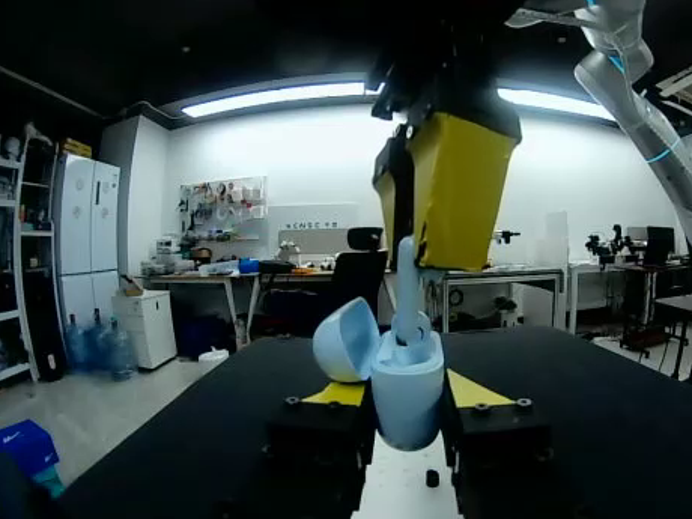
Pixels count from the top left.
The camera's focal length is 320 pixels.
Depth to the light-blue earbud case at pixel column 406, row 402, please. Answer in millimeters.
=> 84 millimeters
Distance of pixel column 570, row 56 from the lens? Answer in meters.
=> 2.260 meters
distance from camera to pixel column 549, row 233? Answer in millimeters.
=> 2594 millimeters
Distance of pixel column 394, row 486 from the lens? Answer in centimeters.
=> 20.4 centimeters
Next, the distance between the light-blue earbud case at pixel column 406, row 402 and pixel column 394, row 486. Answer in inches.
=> 7.3 inches
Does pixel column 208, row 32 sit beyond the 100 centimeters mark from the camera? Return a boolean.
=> True
